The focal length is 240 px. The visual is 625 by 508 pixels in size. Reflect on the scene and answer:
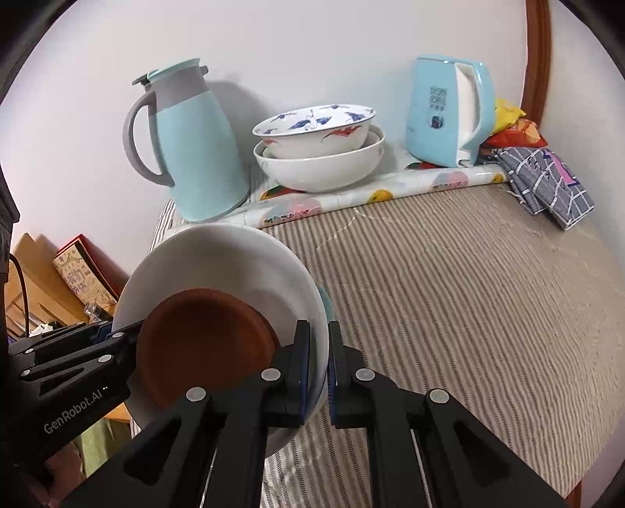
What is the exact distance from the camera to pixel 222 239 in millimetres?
128

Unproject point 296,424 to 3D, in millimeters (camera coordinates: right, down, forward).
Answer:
(-7, 51, 65)

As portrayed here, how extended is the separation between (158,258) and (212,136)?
224mm

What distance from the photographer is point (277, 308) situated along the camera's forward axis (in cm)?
13.2

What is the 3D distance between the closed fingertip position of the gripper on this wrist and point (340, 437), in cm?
11.3

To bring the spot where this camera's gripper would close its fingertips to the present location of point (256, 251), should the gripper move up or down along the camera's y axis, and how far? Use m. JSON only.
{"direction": "up", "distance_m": 0.044}

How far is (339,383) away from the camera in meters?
0.076

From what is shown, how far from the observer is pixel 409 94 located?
36.7 cm

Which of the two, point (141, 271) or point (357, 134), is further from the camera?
point (357, 134)

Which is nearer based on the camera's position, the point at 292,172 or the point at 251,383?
the point at 251,383

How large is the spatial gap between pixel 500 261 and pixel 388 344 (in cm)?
19.0

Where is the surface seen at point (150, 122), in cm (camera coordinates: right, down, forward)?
(-21.5, -18.5, 21.2)

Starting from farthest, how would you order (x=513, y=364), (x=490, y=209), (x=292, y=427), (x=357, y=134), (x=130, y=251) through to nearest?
(x=130, y=251) > (x=490, y=209) > (x=357, y=134) > (x=513, y=364) > (x=292, y=427)

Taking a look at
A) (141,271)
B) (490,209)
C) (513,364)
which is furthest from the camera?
(490,209)

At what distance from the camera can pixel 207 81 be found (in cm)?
27.9

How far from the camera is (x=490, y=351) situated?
7.23 inches

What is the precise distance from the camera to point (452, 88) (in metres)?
0.252

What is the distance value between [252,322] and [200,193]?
0.868ft

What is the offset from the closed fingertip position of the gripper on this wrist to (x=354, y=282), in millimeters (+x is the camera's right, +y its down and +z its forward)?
(39, -19, 124)

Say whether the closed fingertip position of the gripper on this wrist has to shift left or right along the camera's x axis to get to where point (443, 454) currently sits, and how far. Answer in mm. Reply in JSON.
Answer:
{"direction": "right", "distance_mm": 32}

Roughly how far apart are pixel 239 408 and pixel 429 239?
0.282 meters

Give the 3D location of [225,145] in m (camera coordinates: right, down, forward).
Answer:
(-0.127, -0.168, 0.287)

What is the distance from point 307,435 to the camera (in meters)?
0.166

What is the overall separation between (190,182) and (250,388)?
0.304 metres

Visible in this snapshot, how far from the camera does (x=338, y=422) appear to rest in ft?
0.216

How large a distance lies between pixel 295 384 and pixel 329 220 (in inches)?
10.13

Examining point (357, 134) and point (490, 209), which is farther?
point (490, 209)
